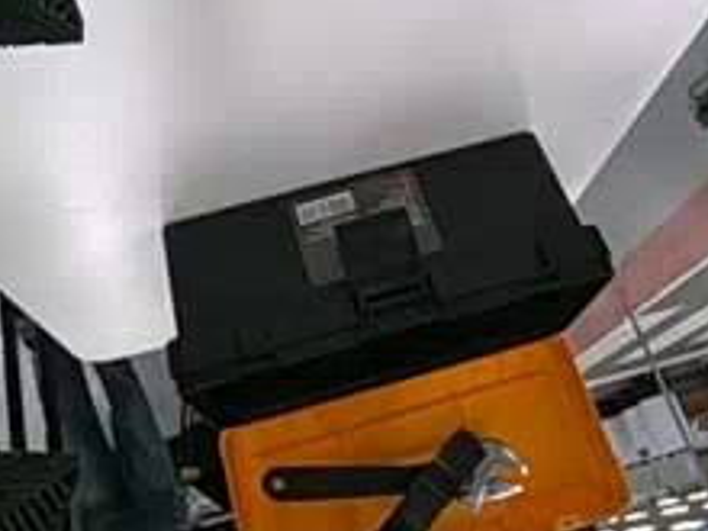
Query: distance point x=542, y=326 and the toolbox @ x=255, y=291
Result: 306 mm.
Query: Determine whether point x=493, y=403 or the wrench @ x=352, y=481 is closer to the camera.
Result: The wrench @ x=352, y=481.
Query: Range to the toolbox @ x=255, y=291?
Result: 545 mm.
Query: What's the depth to point x=268, y=458?
Result: 702 mm.
Query: If I'm looking through this camera, how far away is point x=487, y=181?
Result: 583 mm.
Query: How do point x=542, y=326 and point x=587, y=204 compare, which is closer to the camera?
Result: Point x=542, y=326.
